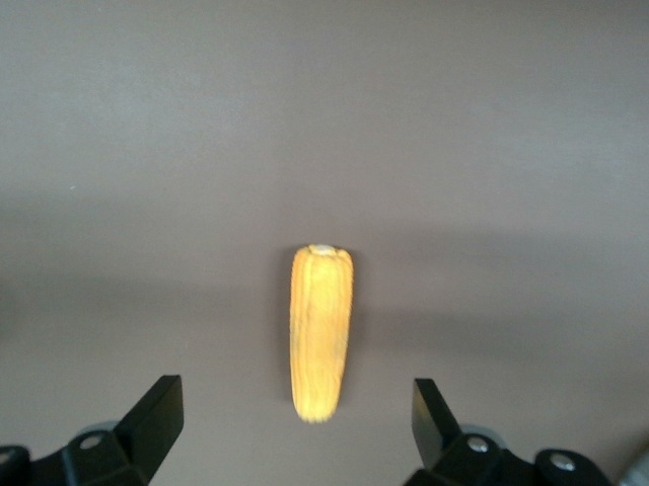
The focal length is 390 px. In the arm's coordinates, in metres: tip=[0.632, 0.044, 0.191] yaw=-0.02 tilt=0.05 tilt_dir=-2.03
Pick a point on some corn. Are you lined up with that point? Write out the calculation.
Corn: pixel (322, 268)
Going straight down, the gripper lands at: (315, 290)
Gap right in the image ≈ 0.007 m
Gap up in the image ≈ 0.017 m
Image right, in the arm's axes = (cos(yaw), sin(yaw)) = (cos(-0.02), sin(-0.02)) = (1.000, -0.020)
Image up, in the arm's axes = (-sin(yaw), cos(yaw)) = (0.020, 1.000)
Move = gap right × image right + gap up × image up = 0.007 × (1.000, -0.020) + 0.017 × (0.020, 1.000) = (0.007, 0.017) m
Goal = tip + move = (0.632, 0.044) + (0.007, 0.017) = (0.639, 0.061) m
Distance to move = √(0.007² + 0.017²) = 0.018 m
Lined up (within 0.02 m)? 0.018 < 0.02, so yes
